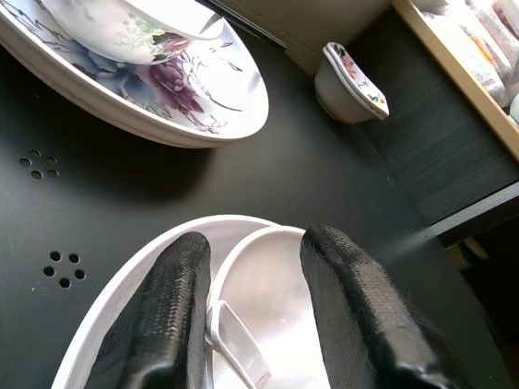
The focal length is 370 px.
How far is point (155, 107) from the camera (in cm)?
23.0
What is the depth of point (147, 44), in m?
0.203
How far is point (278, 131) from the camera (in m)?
0.363
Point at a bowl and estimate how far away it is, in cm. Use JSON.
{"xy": [133, 31], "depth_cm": 19.5}
